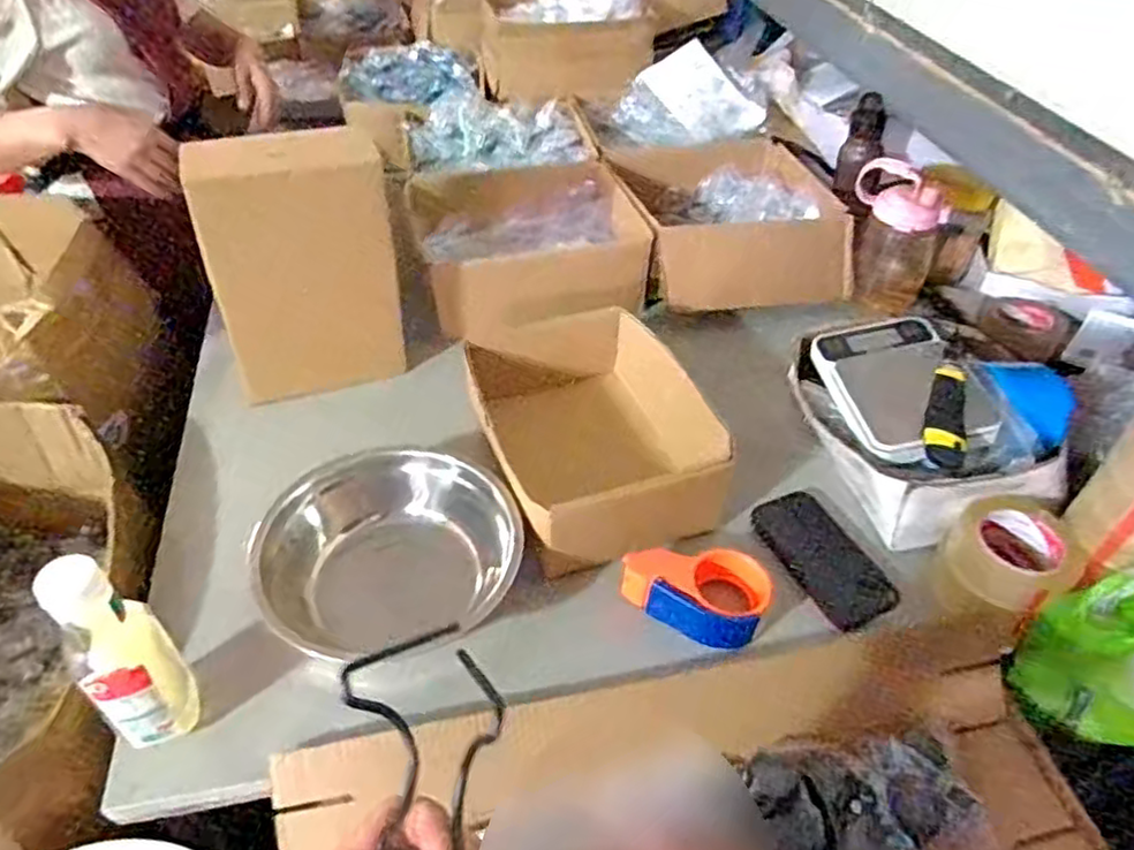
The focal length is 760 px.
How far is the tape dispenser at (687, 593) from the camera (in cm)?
74.6
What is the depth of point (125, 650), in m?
0.555
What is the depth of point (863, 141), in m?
1.105
